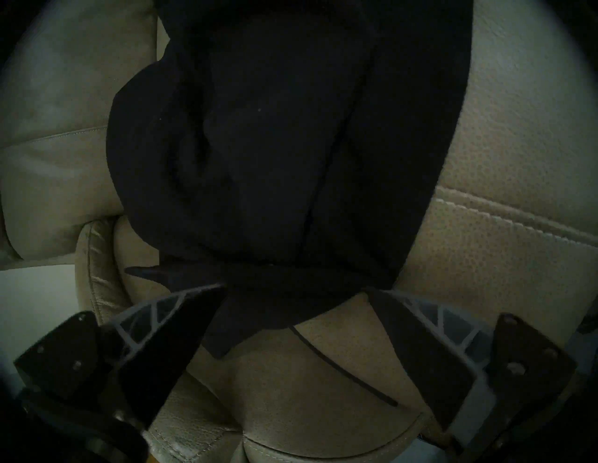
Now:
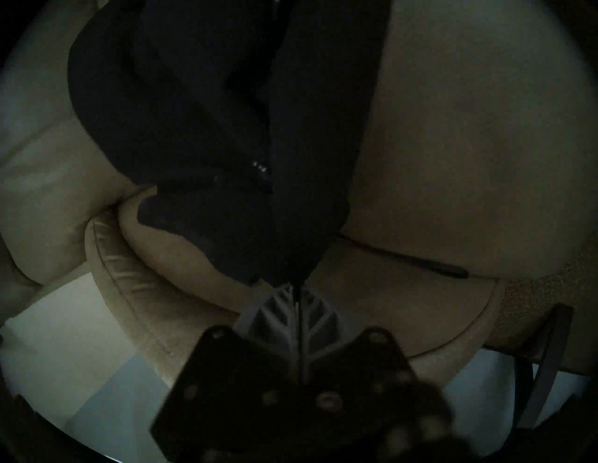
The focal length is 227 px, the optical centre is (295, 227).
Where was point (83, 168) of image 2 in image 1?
[99, 177]
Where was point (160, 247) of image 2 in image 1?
[145, 284]
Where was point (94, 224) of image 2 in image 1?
[91, 232]
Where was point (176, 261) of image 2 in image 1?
hidden
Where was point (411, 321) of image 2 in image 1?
[338, 431]
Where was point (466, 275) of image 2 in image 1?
[396, 405]
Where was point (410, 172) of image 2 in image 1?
[366, 325]
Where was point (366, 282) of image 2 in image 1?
[313, 387]
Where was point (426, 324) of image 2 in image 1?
[348, 437]
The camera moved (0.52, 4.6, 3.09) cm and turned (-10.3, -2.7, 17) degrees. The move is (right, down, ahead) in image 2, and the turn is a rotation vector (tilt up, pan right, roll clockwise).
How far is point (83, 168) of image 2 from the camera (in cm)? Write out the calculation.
Same point in image 1: (99, 177)
Lens distortion: too large to triangulate
Depth by eye ~ 28.7 cm
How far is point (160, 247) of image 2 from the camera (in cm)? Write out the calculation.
Same point in image 1: (145, 284)
Lens distortion: too large to triangulate
Depth by eye ~ 24.2 cm
